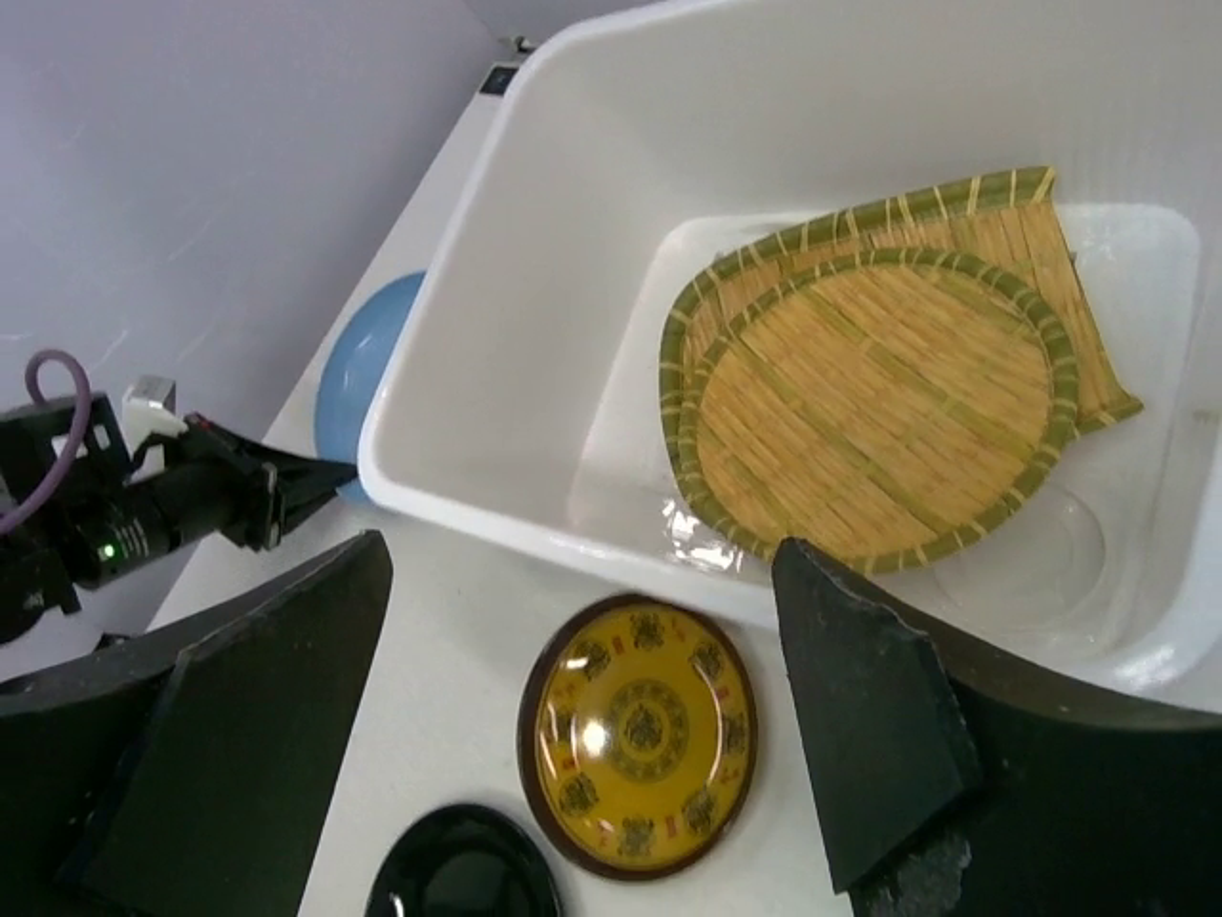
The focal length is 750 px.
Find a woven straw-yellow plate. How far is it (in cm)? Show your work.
Position in the image: (884, 405)
Opposite edges: (680, 410), (1075, 410)
Span in pixels = 1075 - 680 = 395 px
Real span: about 18.6 cm
Depth = focal length * real span / span in pixels = 750 * 18.6 / 395 = 35.3 cm
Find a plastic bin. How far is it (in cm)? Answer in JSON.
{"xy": [669, 132], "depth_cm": 43.7}
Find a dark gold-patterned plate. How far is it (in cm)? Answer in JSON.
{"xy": [638, 726], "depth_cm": 41.9}
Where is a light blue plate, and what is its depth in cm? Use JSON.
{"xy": [358, 358], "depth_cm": 67.5}
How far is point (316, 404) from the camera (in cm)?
67.6
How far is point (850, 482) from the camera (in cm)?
34.4
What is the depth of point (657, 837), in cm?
38.9
